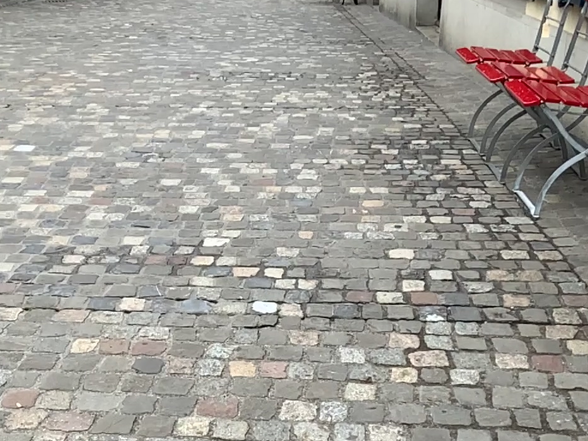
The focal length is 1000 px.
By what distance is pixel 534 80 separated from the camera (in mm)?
4157

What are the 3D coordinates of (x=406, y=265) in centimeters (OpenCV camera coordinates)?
(40, 16, 360)

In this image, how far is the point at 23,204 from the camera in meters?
4.25

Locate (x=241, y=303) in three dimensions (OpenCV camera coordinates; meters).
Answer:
(-0.17, 0.27, 3.27)

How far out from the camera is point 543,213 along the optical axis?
13.6 ft

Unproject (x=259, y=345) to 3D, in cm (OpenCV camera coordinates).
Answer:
(-10, 37, 297)

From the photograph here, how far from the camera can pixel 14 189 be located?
4.45 m

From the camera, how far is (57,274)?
11.4ft

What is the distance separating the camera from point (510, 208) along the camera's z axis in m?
4.20

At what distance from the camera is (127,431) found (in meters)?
2.51

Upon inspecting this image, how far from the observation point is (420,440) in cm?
250

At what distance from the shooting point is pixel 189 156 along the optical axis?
500cm
